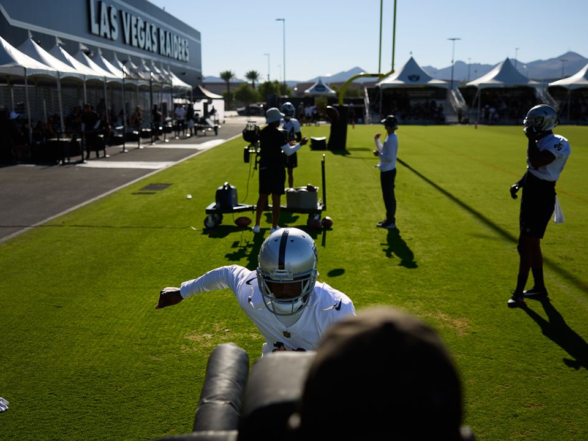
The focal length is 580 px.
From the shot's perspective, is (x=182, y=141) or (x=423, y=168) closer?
(x=423, y=168)

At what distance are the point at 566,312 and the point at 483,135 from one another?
31391 millimetres

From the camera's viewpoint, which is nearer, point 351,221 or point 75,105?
point 351,221

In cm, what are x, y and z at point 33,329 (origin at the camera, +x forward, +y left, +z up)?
(597, 270, -113)

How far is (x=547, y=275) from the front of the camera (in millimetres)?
8054

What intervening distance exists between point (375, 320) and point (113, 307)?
5974 mm

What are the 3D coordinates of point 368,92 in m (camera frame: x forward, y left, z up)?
(66.39, -8.53, 14.73)

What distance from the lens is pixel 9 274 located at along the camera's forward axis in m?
7.90

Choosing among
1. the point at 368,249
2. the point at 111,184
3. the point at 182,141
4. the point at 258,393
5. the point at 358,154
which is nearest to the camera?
the point at 258,393

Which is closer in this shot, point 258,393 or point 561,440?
point 258,393

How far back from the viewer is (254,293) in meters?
3.46

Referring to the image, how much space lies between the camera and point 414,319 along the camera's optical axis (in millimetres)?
1177

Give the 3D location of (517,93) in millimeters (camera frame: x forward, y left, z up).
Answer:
(62491, -24058, 13703)

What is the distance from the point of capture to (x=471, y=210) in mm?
12440

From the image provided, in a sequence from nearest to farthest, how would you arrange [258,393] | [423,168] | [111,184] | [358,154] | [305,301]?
[258,393]
[305,301]
[111,184]
[423,168]
[358,154]

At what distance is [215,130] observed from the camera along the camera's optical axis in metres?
37.5

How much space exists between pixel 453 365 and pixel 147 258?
7.99m

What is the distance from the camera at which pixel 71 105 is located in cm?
3731

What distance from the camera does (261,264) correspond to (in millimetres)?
3112

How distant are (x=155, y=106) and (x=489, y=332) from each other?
3288 cm

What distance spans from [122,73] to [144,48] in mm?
22862

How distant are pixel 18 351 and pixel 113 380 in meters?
1.19

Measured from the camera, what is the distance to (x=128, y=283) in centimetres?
754
